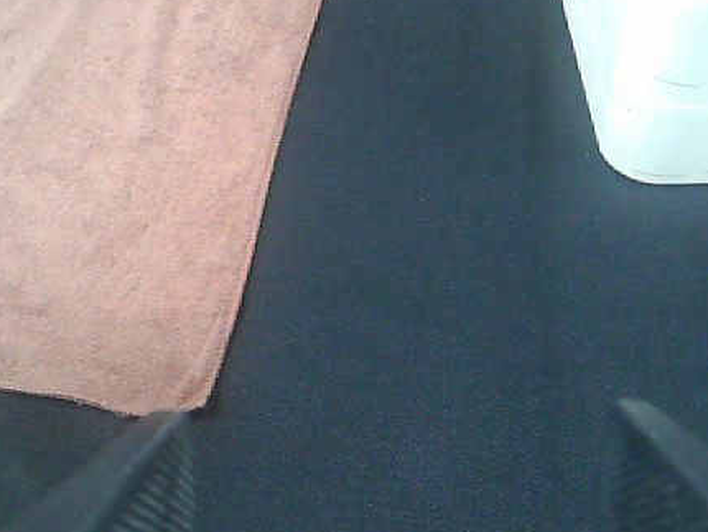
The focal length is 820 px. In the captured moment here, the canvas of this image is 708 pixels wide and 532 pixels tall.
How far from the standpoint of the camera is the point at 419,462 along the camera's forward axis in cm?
37.7

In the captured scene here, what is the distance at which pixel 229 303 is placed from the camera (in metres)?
0.433

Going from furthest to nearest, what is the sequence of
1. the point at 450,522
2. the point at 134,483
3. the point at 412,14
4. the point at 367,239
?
the point at 412,14, the point at 367,239, the point at 450,522, the point at 134,483

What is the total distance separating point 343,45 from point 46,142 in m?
0.201

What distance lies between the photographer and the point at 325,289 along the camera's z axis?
43.8 centimetres

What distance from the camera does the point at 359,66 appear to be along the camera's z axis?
55.0cm

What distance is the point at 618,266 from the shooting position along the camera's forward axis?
44.2 cm

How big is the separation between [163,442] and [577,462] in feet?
0.997

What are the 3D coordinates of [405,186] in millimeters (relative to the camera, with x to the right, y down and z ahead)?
(31, -47, 481)

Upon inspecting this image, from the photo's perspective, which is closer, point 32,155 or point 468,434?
point 468,434

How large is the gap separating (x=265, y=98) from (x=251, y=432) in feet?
0.771

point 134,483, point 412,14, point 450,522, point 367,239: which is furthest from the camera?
point 412,14

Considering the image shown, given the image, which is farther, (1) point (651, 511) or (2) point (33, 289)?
(2) point (33, 289)

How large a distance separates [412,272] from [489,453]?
110 millimetres

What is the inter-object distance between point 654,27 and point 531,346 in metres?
0.169

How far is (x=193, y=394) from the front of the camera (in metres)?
0.400

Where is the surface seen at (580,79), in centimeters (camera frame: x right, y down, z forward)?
(14.9, -12.3, 53.7)

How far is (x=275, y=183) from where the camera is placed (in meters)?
0.486

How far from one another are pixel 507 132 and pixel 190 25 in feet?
0.781

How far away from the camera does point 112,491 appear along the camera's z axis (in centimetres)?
9.3

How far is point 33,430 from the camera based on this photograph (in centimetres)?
39.2

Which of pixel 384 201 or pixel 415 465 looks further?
pixel 384 201

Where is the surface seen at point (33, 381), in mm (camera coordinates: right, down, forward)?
(-154, 55, 408)
